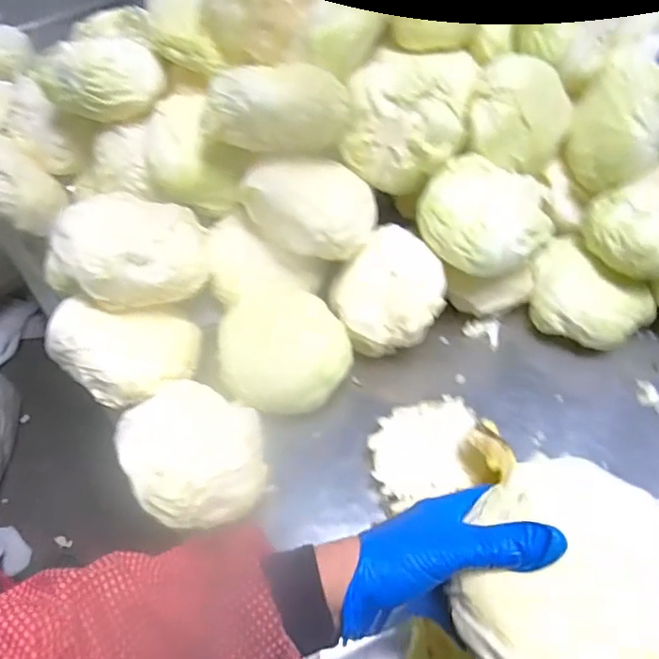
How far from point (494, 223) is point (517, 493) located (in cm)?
35.8

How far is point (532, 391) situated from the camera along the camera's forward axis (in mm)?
689

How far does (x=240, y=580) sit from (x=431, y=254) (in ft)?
1.495

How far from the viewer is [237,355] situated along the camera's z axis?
2.037ft

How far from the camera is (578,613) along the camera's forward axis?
0.279 meters

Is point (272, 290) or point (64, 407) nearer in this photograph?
point (272, 290)

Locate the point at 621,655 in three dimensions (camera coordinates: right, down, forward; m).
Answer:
(0.139, 0.156, 0.266)

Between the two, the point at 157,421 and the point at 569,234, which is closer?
the point at 157,421

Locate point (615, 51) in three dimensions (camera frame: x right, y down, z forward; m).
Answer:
(0.364, -0.354, 0.709)

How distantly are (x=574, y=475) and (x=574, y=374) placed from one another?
0.398 meters

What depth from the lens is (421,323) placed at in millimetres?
628

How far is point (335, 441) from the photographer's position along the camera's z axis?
621mm

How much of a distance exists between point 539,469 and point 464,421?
29.9 centimetres

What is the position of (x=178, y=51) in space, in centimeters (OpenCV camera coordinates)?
(-18.6, -34.4, 68.9)

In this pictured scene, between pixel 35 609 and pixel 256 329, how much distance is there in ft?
1.204

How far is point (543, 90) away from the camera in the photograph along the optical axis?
643mm

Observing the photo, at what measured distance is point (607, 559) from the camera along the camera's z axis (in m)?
0.284

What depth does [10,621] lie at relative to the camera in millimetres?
275

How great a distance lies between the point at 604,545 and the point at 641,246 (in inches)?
16.57

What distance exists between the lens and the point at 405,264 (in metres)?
0.656

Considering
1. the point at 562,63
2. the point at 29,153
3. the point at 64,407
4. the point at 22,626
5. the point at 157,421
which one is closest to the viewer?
the point at 22,626

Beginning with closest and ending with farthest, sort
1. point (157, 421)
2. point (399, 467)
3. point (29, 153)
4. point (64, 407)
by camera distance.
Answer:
1. point (157, 421)
2. point (399, 467)
3. point (29, 153)
4. point (64, 407)

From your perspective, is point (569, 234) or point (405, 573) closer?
point (405, 573)
